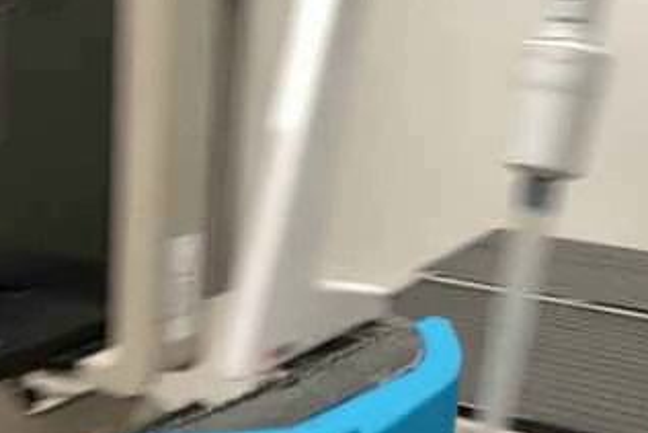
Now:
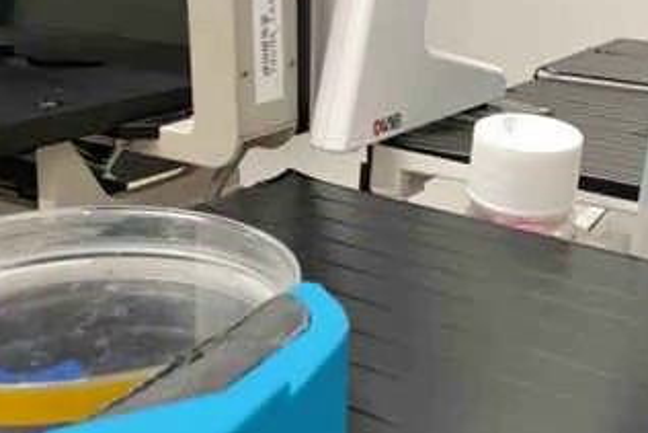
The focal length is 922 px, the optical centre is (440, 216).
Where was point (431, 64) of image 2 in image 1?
[321, 297]
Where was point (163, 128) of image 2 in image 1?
[84, 360]
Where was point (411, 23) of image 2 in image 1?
[304, 270]
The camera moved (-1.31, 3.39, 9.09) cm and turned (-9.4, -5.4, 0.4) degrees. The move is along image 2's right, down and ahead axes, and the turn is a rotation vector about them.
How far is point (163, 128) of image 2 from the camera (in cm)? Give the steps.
Same point in image 1: (84, 360)
Lens distortion: small
With the camera's turn undone = (84, 360) rotated by (9.4, 5.4, -0.4) degrees = (185, 207)
Parallax in y = 207 - 128 = 79 px
Pixels from centre = 207 - 216 = -9 px
Depth = (focal length · move down - pixels from centre · move ahead) / parallax = (922 · 3.39 - (-9) · 9.09) / 79 = (3125.58 - (-81.81)) / 79 = 3207.39 / 79 = 40.6 cm
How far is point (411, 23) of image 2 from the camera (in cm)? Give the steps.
Same point in image 1: (304, 270)
Lens distortion: small
With the camera's turn undone = (304, 270) rotated by (9.4, 5.4, -0.4) degrees = (392, 119)
Parallax in y = 119 - 23 = 96 px
Pixels from centre = 119 - 216 = -97 px
Depth = (focal length · move down - pixels from centre · move ahead) / parallax = (922 · 3.39 - (-97) · 9.09) / 96 = (3125.58 - (-881.73)) / 96 = 4007.31 / 96 = 41.7 cm
